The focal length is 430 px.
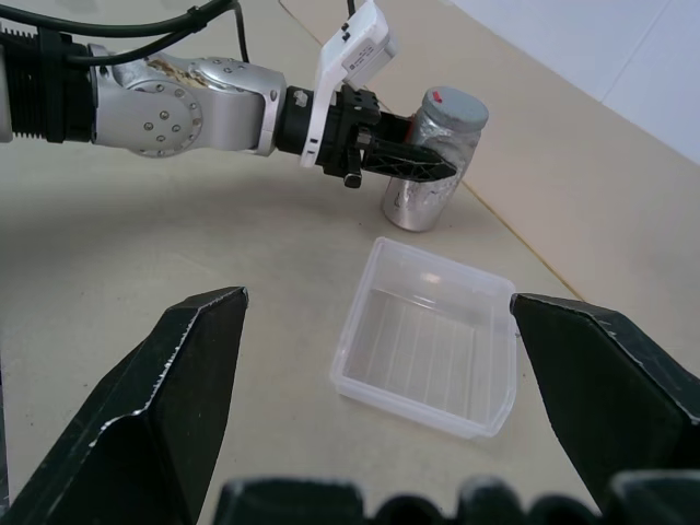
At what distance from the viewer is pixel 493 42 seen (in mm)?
760

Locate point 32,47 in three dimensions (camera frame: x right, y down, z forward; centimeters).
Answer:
(-16.8, -11.6, 23.1)

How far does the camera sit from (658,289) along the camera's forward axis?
0.386 meters

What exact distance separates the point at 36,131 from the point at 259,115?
13.3 centimetres

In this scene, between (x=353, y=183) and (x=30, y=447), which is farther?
(x=353, y=183)

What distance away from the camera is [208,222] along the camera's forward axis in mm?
321

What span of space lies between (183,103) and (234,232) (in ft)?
0.314

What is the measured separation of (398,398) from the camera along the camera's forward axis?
0.250 m

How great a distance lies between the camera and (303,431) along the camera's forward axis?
234mm

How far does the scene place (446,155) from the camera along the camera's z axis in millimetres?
325

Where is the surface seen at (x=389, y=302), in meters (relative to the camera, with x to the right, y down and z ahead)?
(0.033, 0.028, 0.311)

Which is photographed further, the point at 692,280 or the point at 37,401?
the point at 692,280

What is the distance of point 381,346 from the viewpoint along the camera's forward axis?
283 mm

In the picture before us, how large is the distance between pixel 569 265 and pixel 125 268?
1.173 feet

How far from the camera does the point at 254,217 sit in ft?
1.102

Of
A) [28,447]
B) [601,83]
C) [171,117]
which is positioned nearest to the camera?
[28,447]

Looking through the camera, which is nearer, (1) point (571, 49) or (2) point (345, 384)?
(2) point (345, 384)

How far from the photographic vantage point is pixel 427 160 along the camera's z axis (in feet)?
1.050

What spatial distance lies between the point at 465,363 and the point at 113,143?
26.8 cm

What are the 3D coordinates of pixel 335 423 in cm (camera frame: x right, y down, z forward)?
(-0.5, 9.0, 24.1)

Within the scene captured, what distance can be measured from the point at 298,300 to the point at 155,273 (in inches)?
3.71

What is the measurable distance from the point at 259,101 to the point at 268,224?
0.298 ft

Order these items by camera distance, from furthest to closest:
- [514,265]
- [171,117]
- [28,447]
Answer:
[514,265] > [171,117] > [28,447]
